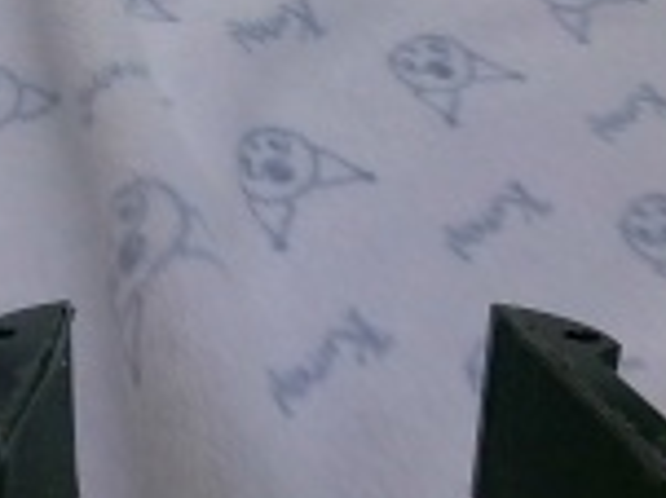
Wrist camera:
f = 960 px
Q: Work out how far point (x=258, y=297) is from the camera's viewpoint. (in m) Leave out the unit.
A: 0.165
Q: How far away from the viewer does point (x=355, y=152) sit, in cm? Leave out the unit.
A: 19.8
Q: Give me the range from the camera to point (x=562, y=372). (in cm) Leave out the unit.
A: 9.1
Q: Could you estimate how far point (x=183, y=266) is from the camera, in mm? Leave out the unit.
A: 153
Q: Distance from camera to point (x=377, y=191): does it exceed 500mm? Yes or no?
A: No.
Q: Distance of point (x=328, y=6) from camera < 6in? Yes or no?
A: No.
